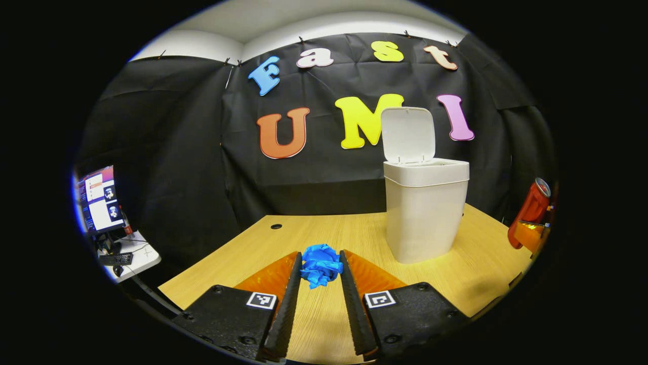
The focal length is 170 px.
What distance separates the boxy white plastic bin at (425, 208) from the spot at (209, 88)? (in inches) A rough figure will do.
49 inches
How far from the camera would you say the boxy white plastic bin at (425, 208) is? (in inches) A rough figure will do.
11 inches
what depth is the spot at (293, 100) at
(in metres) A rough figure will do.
0.73 metres
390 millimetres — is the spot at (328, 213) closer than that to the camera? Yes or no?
no
